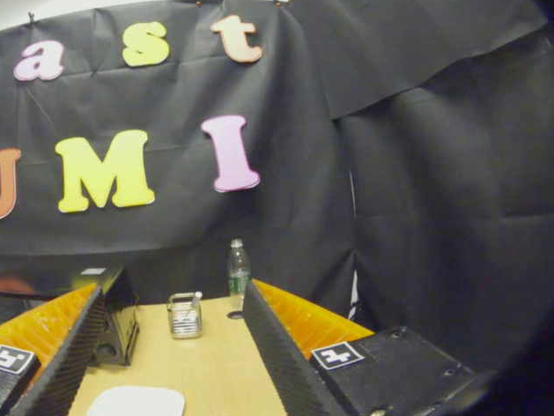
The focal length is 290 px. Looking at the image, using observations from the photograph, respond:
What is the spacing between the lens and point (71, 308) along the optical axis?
3.97 inches

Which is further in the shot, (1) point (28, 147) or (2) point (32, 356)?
(1) point (28, 147)

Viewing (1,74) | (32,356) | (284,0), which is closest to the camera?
(32,356)

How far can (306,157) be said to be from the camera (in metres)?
1.040

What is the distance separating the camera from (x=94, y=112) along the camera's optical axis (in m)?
0.808

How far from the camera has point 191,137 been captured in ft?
3.046

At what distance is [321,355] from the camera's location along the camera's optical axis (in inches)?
3.37

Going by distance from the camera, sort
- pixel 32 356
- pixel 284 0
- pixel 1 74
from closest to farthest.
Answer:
pixel 32 356 → pixel 1 74 → pixel 284 0

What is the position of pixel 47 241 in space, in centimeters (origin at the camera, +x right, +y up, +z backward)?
(-76.5, -15.8, -72.8)

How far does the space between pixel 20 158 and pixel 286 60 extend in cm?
117.0

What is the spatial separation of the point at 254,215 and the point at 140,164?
447 millimetres

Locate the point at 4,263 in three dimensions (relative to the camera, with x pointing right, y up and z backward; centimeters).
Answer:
(-92.6, -27.8, -64.1)

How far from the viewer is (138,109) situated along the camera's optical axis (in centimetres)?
87.0

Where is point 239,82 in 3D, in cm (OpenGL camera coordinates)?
(-11.7, 54.5, -99.1)

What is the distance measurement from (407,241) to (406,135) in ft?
1.180

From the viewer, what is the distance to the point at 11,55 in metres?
0.628

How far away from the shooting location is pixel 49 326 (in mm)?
79

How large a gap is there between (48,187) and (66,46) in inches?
28.42

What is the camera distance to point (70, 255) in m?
0.762

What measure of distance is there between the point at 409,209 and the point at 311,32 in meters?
0.899

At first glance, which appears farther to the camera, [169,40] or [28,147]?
[169,40]

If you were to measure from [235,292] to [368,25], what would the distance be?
3.427ft
